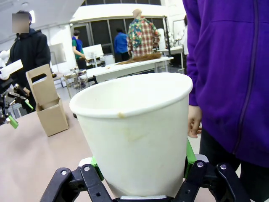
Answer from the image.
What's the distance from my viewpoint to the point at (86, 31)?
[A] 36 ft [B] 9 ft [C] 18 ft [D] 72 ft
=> [C]
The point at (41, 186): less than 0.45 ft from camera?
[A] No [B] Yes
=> [A]
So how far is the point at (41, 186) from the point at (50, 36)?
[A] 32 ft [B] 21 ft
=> [B]
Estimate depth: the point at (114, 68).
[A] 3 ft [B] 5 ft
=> [B]
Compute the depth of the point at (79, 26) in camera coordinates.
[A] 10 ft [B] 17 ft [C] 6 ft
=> [B]
